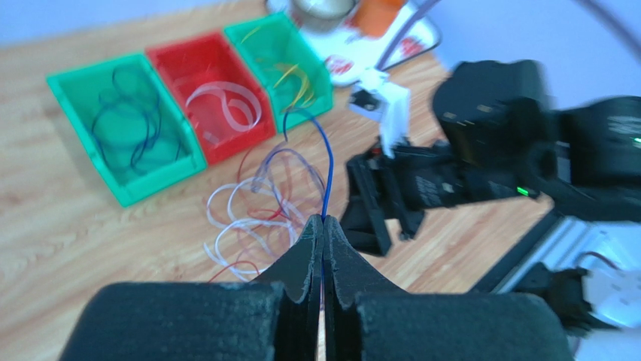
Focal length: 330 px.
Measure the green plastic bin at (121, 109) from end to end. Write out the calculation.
Real size ~ 18.5 cm
Opposite edges: (96, 64), (165, 186)
Apparent size = sqrt((165 - 96)**2 + (186 - 64)**2) = 140 px
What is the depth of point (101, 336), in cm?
2.9
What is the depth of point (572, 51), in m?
0.594
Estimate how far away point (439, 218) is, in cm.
58.8
